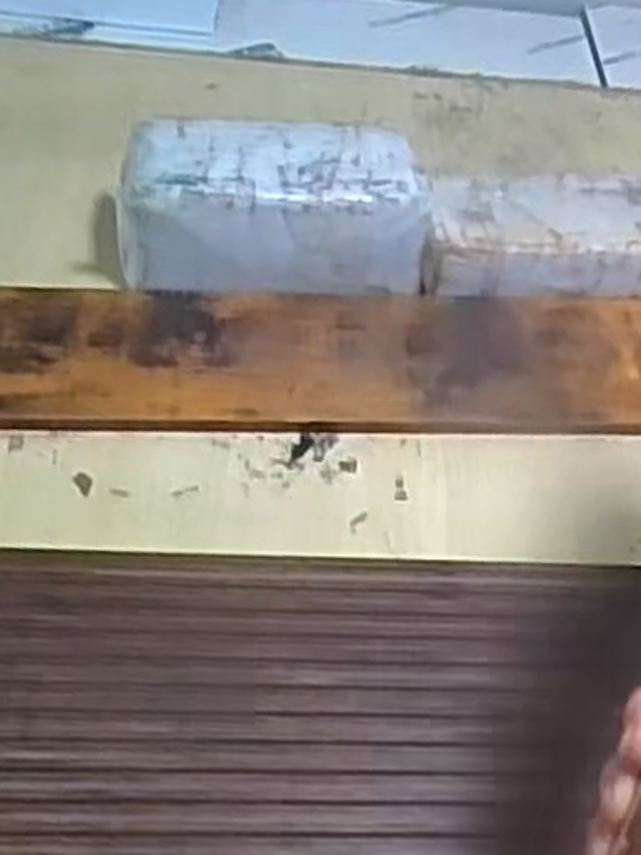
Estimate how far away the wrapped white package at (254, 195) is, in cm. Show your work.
Edges: (116, 203), (428, 209)
Physical span: about 23.0 cm
Apparent span = sqrt((428 - 116)^2 + (209 - 203)^2) = 312 px
Focal length: about 1120 px
Distance = focal length * physical span / apparent span = 1120 * 23.0 / 312 = 82.6 cm
